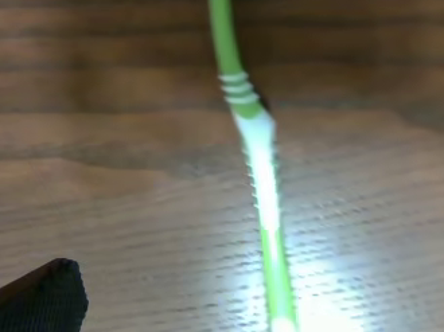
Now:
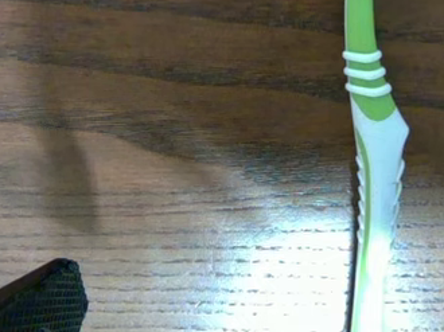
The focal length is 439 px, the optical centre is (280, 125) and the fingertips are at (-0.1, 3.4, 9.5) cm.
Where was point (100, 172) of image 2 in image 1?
[65, 188]
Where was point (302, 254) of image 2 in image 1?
[222, 227]
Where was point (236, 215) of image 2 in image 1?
[168, 205]
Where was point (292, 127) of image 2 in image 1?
[198, 133]
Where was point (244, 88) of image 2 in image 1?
[160, 111]
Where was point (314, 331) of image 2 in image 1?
[242, 286]
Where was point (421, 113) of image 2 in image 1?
[288, 112]
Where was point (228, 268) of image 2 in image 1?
[169, 246]
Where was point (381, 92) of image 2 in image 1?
[250, 99]
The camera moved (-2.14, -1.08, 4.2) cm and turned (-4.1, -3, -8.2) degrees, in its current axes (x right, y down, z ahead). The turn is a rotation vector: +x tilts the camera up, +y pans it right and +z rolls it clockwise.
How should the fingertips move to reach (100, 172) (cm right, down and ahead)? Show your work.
Same point in image 1: (65, 188)
Lens distortion: small
Corrected for the turn = (65, 188) rotated by (4.1, 3, 8.2) degrees = (89, 126)
Shift in y = 126 - 172 = -46 px
Pixels from centre = 126 - 125 = 1 px
Depth = (focal length * move down - pixels from centre * move ahead) / shift = (439 * (-1.08) - 1 * 4.2) / (-46) = (-474.12 - 4.2) / (-46) = -478.32 / (-46) = 10.4 cm
Right of the camera = (x - centre x) * depth / focal length = (100 - 280) * 10.4 / 439 = -4.3 cm
Down from the camera = (y - centre y) * depth / focal length = (172 - 125) * 10.4 / 439 = 1.1 cm
Offset = (right, down, depth) - fingertips = (-4.3, 1.1, 10.4) - (-0.1, 3.4, 9.5) = (-4.2, -2.3, 0.9) cm
If I closed now, would that point be between the fingertips? no
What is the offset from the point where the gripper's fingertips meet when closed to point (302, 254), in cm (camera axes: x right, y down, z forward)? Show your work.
Same point in image 1: (222, 227)
Lens distortion: small
Corrected for the turn = (222, 227) rotated by (4.1, 3, 8.2) degrees = (234, 186)
Shift in x = 234 - 302 = -68 px
Pixels from centre = 234 - 280 = -46 px
Depth = (focal length * move right - pixels from centre * move ahead) / shift = (439 * (-2.14) - (-46) * 4.2) / (-68) = (-939.46 - (-193.2)) / (-68) = -746.26 / (-68) = 11.0 cm
Right of the camera = (x - centre x) * depth / focal length = (302 - 280) * 11.0 / 439 = 0.6 cm
Down from the camera = (y - centre y) * depth / focal length = (254 - 125) * 11.0 / 439 = 3.2 cm
Offset = (right, down, depth) - fingertips = (0.6, 3.2, 11.0) - (-0.1, 3.4, 9.5) = (0.7, -0.2, 1.5) cm
If I closed now, would that point be between the fingertips? maybe
